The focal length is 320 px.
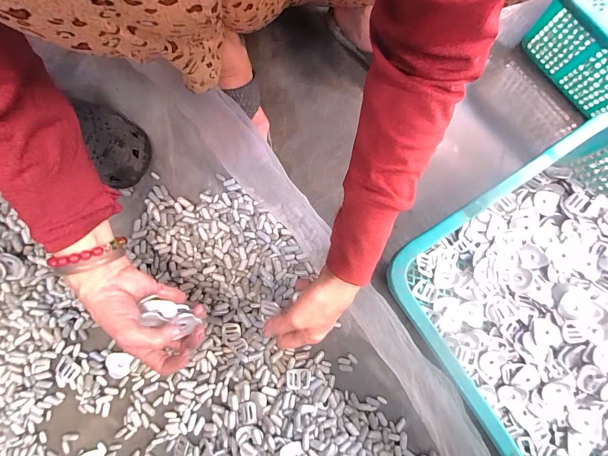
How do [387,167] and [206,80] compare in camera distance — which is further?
[206,80]

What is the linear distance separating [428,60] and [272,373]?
1.296ft

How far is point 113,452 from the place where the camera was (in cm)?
41.5

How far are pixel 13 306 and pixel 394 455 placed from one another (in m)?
0.534

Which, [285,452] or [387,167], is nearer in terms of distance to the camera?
[387,167]

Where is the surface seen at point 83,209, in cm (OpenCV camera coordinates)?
(-20.8, -1.8, 29.9)

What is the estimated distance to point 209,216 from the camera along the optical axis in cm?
44.7

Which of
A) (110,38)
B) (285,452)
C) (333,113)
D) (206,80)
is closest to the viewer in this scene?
(110,38)

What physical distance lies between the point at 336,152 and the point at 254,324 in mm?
281

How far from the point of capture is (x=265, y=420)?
0.407m

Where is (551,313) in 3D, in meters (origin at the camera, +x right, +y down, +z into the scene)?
(0.328, 0.113, 0.421)

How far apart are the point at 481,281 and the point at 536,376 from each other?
0.137 metres

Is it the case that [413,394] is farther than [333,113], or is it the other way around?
[333,113]

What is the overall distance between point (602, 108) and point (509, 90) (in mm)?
130

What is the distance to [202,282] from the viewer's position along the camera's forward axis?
16.67 inches

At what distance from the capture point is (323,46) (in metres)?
0.514

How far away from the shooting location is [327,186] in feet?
1.583

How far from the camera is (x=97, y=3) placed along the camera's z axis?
16.2cm

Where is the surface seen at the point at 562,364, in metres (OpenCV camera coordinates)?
(0.337, 0.178, 0.413)

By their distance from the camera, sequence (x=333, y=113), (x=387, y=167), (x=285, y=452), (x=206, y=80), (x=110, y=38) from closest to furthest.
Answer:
(x=110, y=38)
(x=387, y=167)
(x=206, y=80)
(x=285, y=452)
(x=333, y=113)

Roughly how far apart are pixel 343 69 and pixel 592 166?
1.266 ft

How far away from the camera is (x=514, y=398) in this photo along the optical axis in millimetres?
423

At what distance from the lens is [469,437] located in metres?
0.375
